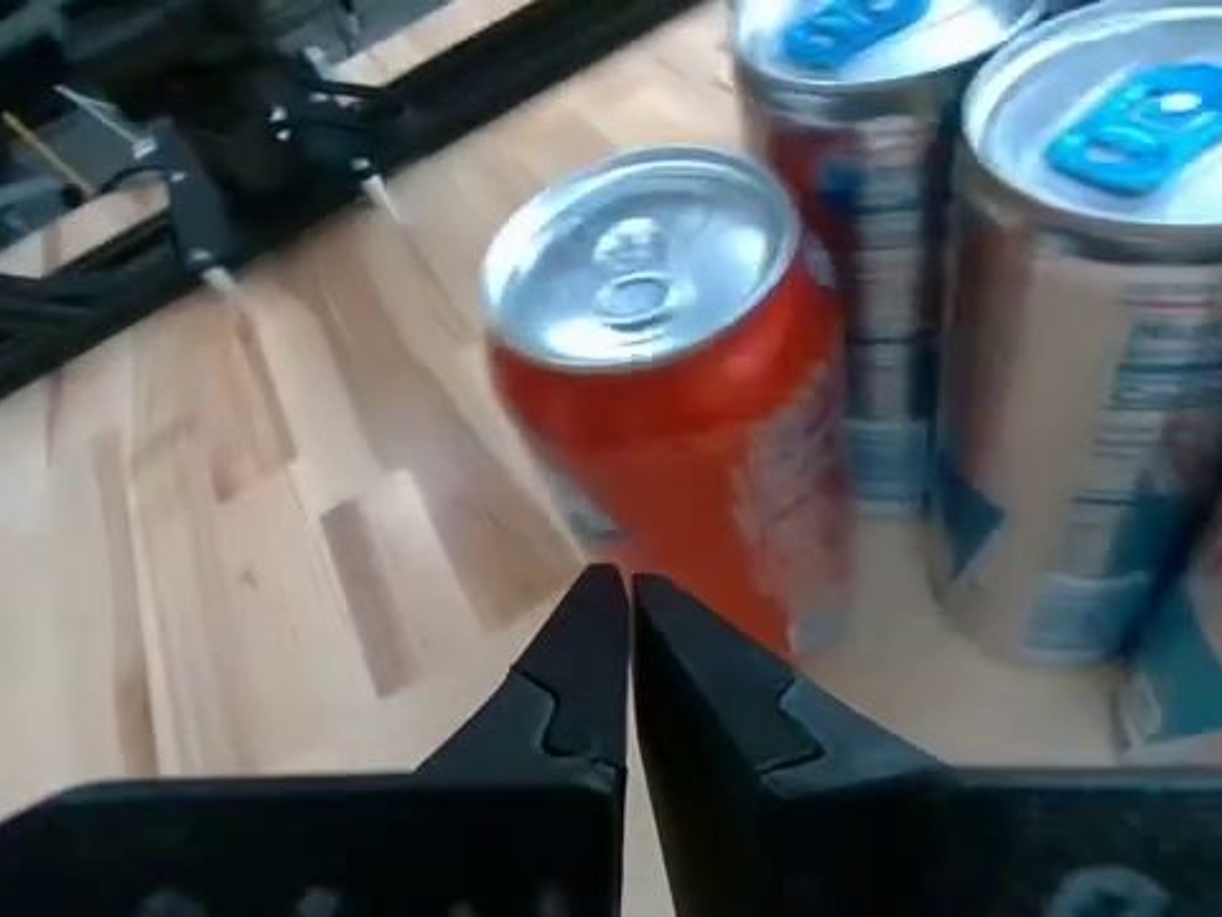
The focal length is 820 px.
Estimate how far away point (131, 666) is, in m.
0.340
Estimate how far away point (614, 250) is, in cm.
14.2
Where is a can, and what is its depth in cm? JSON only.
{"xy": [665, 317], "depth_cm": 13.0}
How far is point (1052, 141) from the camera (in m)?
0.111
